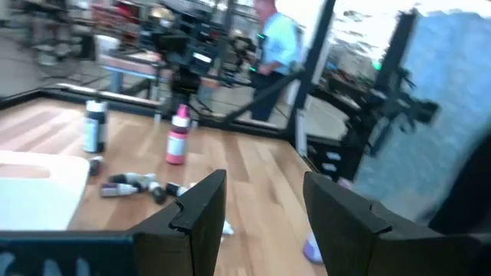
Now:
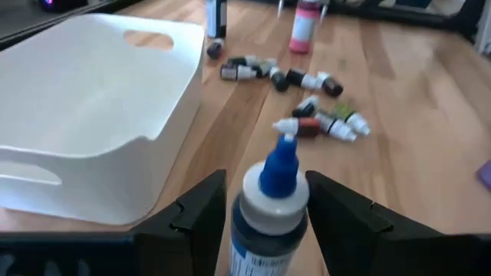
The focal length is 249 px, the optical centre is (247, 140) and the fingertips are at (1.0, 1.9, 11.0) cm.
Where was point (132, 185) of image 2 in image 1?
out of view
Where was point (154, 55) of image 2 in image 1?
[31, 186]
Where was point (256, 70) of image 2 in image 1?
[136, 186]
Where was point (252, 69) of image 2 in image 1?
[132, 186]
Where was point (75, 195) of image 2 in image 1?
out of view
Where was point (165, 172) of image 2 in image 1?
out of view
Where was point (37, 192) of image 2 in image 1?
out of view
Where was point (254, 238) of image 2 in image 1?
out of view
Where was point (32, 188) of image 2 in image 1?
out of view
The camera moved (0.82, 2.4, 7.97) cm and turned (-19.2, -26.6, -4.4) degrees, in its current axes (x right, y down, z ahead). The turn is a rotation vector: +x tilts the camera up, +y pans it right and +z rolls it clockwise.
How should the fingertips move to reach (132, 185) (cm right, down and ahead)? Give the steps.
Match in image 1: out of view, so can't triangulate
Depth by eye ≈ 15.5 cm
Right of the camera = (x - centre x) × depth / focal length = (132 - 247) × 15.5 / 249 = -7.2 cm
Down from the camera = (y - centre y) × depth / focal length = (185 - 140) × 15.5 / 249 = 2.8 cm
From the fingertips = (right, down, depth) - fingertips = (-7.2, 2.8, 15.5) - (1.0, 1.9, 11.0) = (-8.2, 0.9, 4.5) cm
Would closing now pinch that exact spot? no
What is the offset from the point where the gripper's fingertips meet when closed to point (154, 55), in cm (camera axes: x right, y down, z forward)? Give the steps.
Match in image 1: (31, 186)
Lens distortion: small
Without the rotation = (31, 186) rotated by (19.2, 26.6, 4.4) degrees = (184, 90)
Disparity in y = 90 - 55 = 35 px
Pixels from centre = 90 - 140 = -50 px
Depth = (focal length × move down - pixels from centre × move ahead) / disparity = (249 × 2.4 - (-50) × 7.97) / 35 = (597.6 - (-398.5)) / 35 = 996.1 / 35 = 28.5 cm
Right of the camera = (x - centre x) × depth / focal length = (154 - 247) × 28.5 / 249 = -10.6 cm
Down from the camera = (y - centre y) × depth / focal length = (55 - 140) × 28.5 / 249 = -9.7 cm
From the fingertips = (right, down, depth) - fingertips = (-10.6, -9.7, 28.5) - (1.0, 1.9, 11.0) = (-11.6, -11.6, 17.5) cm
Would closing now pinch that exact spot? no
